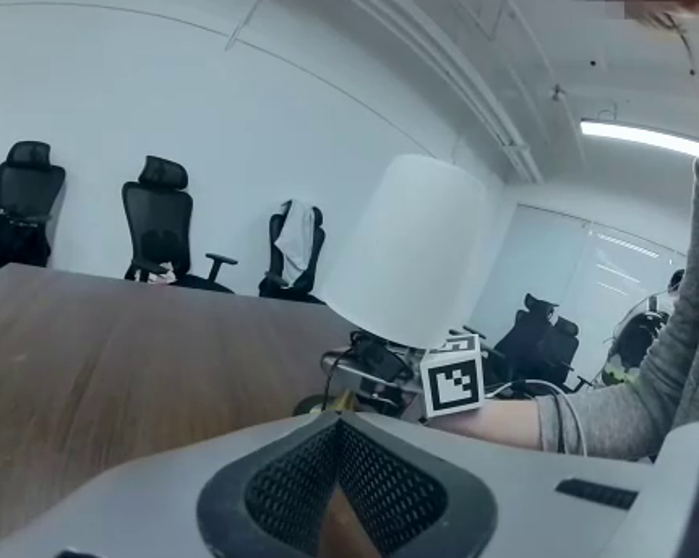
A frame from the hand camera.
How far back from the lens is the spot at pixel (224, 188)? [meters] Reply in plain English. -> Looking through the camera, the spot at pixel (224, 188) is about 1.57 m away.
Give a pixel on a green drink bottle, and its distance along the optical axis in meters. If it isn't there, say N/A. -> N/A
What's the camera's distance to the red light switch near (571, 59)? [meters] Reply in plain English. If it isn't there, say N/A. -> N/A
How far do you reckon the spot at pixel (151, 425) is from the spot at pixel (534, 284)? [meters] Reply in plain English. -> The estimated distance from the spot at pixel (534, 284) to the spot at pixel (151, 425) is 3.73 m.
